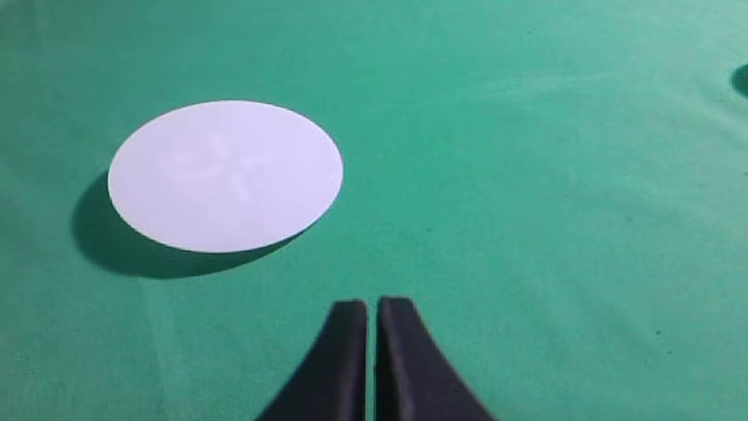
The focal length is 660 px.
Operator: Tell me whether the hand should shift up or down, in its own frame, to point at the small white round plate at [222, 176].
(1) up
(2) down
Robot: 2
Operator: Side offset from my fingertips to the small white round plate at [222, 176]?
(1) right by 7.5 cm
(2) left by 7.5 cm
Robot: 2
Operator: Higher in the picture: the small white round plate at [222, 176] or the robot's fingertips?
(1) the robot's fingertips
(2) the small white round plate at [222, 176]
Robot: 2
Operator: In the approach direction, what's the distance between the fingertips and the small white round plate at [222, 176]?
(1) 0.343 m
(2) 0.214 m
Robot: 2
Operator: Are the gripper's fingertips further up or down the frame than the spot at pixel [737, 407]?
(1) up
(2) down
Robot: 1
